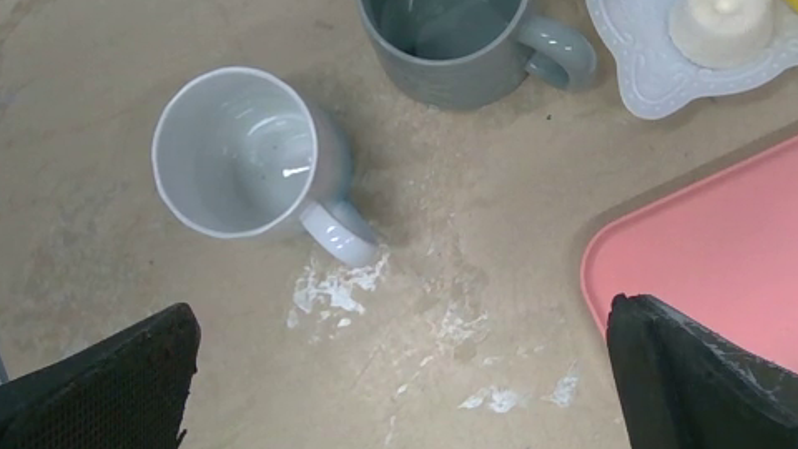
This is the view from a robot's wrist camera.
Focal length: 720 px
Q: which way sideways does the white mug at x=251, y=160 need to go in the picture to line up with the gripper?
A: right
Q: Relative to the grey mug at x=458, y=30, how far left/right, up/down and forward/back is the white mug at x=251, y=160, using the camera's directions? Report lengths in metres.
A: left 0.128 / down 0.079 / forward 0.006
